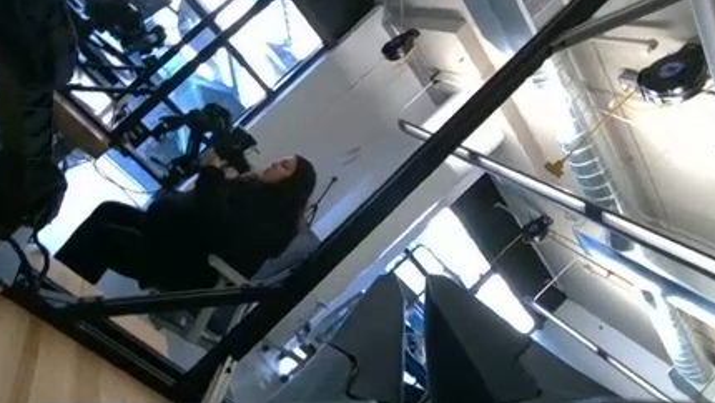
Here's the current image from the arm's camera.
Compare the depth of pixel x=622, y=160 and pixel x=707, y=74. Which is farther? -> Pixel x=622, y=160
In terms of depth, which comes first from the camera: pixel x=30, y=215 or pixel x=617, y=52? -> Pixel x=30, y=215
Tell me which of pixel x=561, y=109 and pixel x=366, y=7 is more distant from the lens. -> Pixel x=366, y=7
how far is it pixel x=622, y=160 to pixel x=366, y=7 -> 2.62 m
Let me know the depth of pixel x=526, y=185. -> 3.55 m
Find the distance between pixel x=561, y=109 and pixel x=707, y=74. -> 0.92 m
